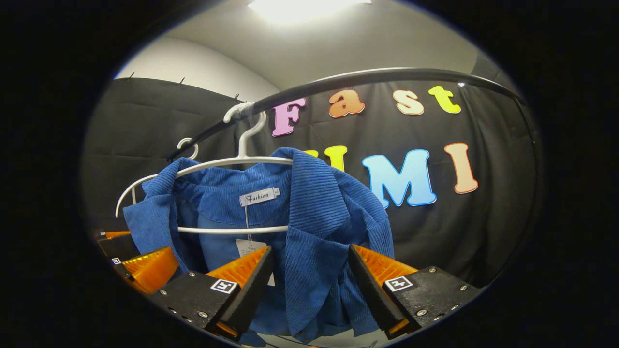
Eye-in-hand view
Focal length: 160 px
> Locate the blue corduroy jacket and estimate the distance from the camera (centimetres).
(314,212), 15.6 cm
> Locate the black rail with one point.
(367,77)
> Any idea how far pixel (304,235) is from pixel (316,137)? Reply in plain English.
Somewhere around 82.3 cm.
